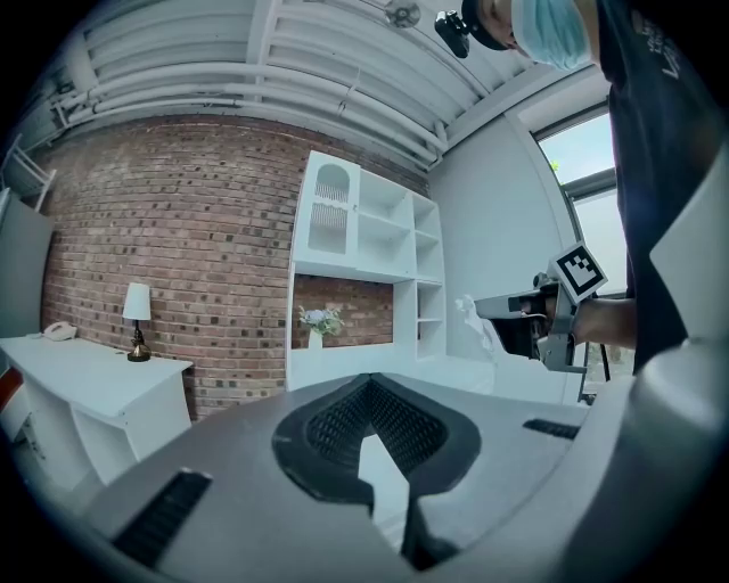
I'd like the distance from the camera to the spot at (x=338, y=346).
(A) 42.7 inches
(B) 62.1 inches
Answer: A
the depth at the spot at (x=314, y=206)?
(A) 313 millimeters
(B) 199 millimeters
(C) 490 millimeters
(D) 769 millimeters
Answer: D
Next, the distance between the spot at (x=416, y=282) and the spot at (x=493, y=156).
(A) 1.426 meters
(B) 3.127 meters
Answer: A
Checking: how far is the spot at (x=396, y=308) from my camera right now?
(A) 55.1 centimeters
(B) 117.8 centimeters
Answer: B
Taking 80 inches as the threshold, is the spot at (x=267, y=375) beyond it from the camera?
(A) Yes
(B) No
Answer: B
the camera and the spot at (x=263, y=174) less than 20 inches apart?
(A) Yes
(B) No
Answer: B
